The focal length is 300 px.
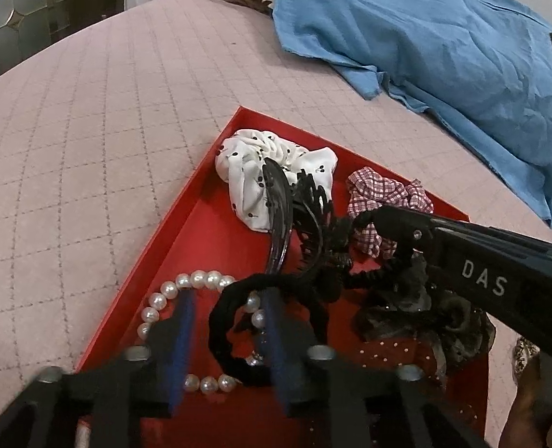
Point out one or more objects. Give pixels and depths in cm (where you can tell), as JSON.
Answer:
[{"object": "red tray", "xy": [156, 254], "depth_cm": 14.4}, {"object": "black hair tie", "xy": [232, 330]}, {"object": "pearl bracelet", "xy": [160, 301]}, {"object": "blue cloth", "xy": [425, 21], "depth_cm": 39.5}, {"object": "red checked scrunchie", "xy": [381, 195], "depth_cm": 21.8}, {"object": "white dotted scrunchie", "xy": [256, 166], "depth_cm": 18.2}]

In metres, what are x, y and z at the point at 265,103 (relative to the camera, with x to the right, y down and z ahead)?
(-0.009, -0.131, 0.306)

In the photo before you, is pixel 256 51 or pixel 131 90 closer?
pixel 131 90

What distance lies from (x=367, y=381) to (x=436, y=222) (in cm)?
9.7

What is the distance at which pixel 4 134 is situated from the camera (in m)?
0.181

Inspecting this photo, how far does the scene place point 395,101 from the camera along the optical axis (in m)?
0.445

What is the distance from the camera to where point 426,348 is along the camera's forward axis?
154 millimetres

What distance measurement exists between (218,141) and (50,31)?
800mm

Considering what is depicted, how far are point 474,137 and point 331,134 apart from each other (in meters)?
0.350

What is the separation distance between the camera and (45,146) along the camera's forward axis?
0.187 meters

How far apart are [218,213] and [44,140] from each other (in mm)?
172

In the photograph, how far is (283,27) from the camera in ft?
1.294

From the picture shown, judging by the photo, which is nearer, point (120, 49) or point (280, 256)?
point (280, 256)

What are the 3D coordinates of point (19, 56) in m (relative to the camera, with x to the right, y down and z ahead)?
(-0.637, -0.441, 0.448)

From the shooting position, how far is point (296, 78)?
14.51 inches

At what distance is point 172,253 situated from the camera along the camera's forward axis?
16.7 centimetres

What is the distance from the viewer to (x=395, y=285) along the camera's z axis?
16.3cm

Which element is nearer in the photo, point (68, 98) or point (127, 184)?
point (127, 184)
